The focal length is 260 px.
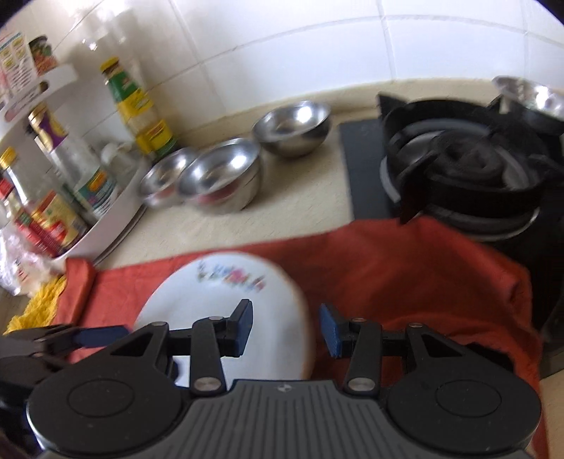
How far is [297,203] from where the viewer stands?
0.308m

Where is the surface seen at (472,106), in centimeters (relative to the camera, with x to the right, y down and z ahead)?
(25.4, -18.7, 24.9)

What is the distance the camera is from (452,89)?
0.354 meters

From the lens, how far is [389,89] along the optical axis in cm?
38.6

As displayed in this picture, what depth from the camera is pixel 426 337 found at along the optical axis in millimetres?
79

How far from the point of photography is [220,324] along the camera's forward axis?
10.3 cm

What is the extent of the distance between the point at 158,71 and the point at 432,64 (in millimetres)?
513

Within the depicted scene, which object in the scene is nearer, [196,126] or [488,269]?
[488,269]

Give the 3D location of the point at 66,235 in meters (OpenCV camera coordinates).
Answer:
(-0.352, -0.018, 0.326)

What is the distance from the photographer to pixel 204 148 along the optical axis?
50.7cm

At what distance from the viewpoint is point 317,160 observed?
35.2 centimetres

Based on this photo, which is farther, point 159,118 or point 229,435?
point 159,118

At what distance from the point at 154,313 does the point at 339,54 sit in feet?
1.515

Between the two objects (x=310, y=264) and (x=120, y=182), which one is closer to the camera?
(x=310, y=264)

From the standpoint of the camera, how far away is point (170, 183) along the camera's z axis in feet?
1.301

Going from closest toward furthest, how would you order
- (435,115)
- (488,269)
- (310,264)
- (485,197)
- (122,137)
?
(488,269), (485,197), (310,264), (435,115), (122,137)

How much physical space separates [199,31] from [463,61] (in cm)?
48.1

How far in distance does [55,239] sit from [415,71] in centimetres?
69.1

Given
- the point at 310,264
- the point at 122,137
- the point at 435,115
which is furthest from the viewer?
the point at 122,137

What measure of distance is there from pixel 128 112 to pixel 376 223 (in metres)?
0.448

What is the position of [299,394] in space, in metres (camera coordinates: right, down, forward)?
(0.004, 0.034, 0.055)

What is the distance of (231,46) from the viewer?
35.9cm

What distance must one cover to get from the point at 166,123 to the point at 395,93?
45.7cm
